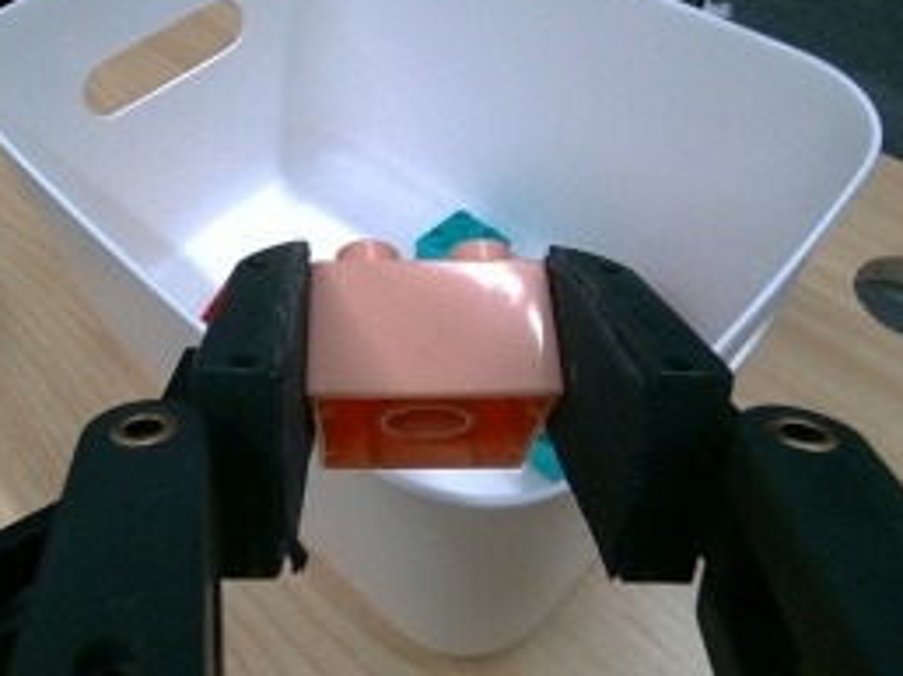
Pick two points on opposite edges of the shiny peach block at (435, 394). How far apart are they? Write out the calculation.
Real size ≈ 3.0 cm
Endpoints: (435, 264), (435, 467)
Apparent size = 467 - 264 = 203 px
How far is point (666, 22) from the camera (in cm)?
24.5
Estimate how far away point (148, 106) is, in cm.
33.5
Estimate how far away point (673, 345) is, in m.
0.08
